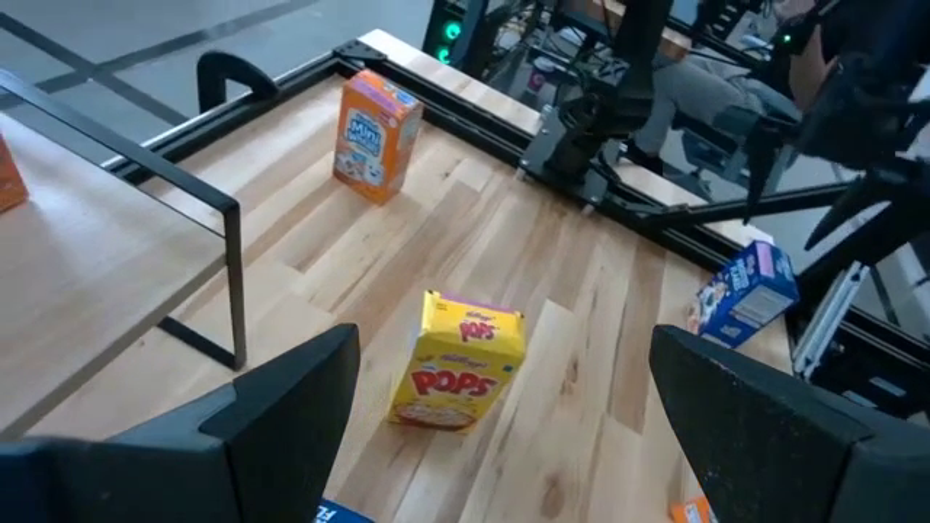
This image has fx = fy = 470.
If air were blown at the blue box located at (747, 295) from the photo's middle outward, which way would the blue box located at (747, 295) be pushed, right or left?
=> right
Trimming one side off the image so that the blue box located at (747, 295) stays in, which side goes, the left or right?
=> left
